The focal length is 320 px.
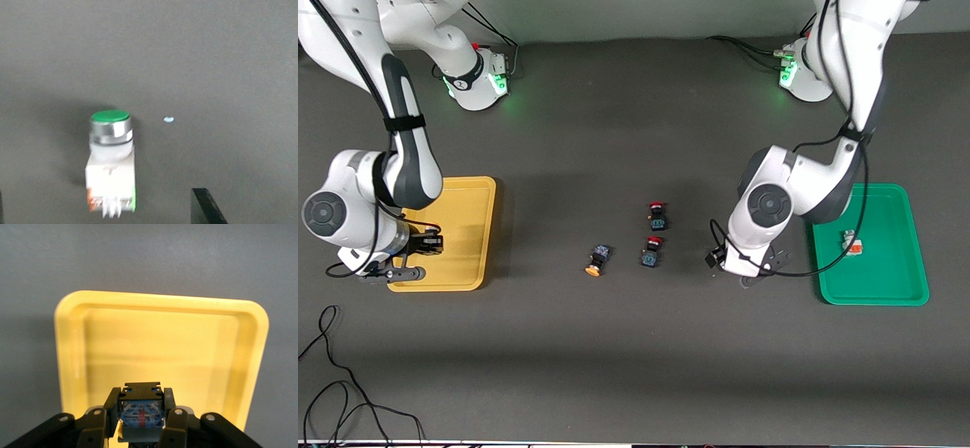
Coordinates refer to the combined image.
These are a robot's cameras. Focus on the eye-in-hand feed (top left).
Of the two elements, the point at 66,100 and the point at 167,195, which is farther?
the point at 167,195

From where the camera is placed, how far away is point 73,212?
25.3 centimetres

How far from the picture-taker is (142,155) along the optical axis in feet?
0.797

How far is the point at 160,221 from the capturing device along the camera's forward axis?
0.849 feet

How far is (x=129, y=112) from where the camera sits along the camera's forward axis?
0.233 metres

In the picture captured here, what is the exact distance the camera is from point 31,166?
0.791ft

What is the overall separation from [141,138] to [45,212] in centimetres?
9.7

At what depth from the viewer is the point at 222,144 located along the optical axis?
0.799 ft

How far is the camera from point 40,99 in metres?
0.227

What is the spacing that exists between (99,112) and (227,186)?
11.1 centimetres

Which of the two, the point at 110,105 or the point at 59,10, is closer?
the point at 59,10

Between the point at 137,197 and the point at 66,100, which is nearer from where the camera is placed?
the point at 66,100

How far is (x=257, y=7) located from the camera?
21.8cm

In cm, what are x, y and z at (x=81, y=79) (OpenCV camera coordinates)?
(-4.8, -2.3, 22.5)

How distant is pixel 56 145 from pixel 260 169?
6.00 inches

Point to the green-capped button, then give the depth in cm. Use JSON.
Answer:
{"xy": [110, 163], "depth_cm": 20.8}

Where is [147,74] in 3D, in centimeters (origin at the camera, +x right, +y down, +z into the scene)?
(-0.2, -2.6, 22.7)

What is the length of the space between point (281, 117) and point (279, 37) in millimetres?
57
